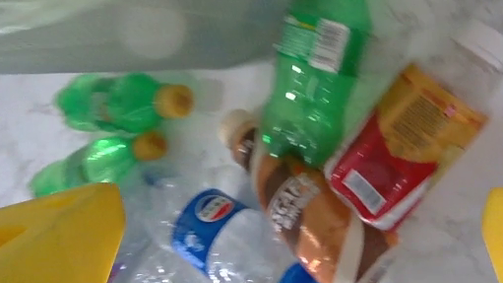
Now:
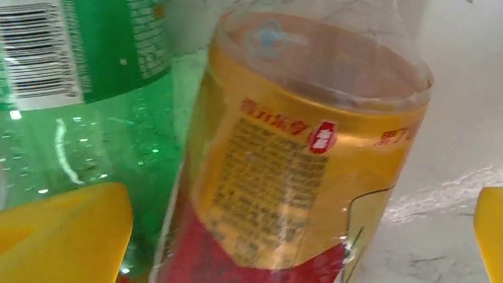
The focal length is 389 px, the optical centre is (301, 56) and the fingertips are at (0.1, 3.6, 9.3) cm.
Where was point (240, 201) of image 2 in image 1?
[404, 127]
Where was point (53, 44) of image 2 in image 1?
[335, 45]
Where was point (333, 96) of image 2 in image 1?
[458, 97]
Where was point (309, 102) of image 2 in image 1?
[449, 95]
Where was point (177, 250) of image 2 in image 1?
[361, 145]
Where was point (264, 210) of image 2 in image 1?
[414, 133]
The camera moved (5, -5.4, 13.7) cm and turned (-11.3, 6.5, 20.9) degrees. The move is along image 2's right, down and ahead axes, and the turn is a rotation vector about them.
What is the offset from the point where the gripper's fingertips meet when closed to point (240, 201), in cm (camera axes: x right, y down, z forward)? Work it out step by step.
Same point in image 1: (404, 127)
Lens distortion: small
Without the rotation = (404, 127) rotated by (11.3, -6.5, -20.9) degrees = (362, 18)
Parallax in y = 18 − 201 = -183 px
Pixels from centre = 18 − 56 = -38 px
Depth = (focal length × move down − pixels from centre × move ahead) ÷ parallax = (389 × (-5.4) − (-38) × 13.7) ÷ (-183) = (-2100.6 − (-520.6)) ÷ (-183) = -1580 ÷ (-183) = 8.6 cm
Right of the camera = (x − centre x) × depth ÷ focal length = (240 − 301) × 8.6 ÷ 389 = -1.3 cm
Down from the camera = (y − centre y) × depth ÷ focal length = (201 − 56) × 8.6 ÷ 389 = 3.2 cm
From the fingertips = (right, down, depth) − fingertips = (-1.3, 3.2, 8.6) − (0.1, 3.6, 9.3) = (-1.4, -0.4, -0.7) cm
Between the fingers? yes
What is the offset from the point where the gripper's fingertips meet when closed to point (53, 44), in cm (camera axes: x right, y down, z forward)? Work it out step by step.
Same point in image 1: (335, 45)
Lens distortion: small
Without the rotation = (335, 45) rotated by (11.3, -6.5, -20.9) degrees = (271, -35)
Parallax in x = 271 − 53 = 218 px
Pixels from centre = 271 − 301 = -30 px
Depth = (focal length × move right − pixels from centre × move ahead) ÷ parallax = (389 × 5 − (-30) × 13.7) ÷ 218 = (1945 − (-411)) ÷ 218 = 2356 ÷ 218 = 10.8 cm
Right of the camera = (x − centre x) × depth ÷ focal length = (53 − 301) × 10.8 ÷ 389 = -6.9 cm
Down from the camera = (y − centre y) × depth ÷ focal length = (44 − 56) × 10.8 ÷ 389 = -0.3 cm
From the fingertips = (right, down, depth) − fingertips = (-6.9, -0.3, 10.8) − (0.1, 3.6, 9.3) = (-7.0, -3.9, 1.5) cm
Between the fingers? no
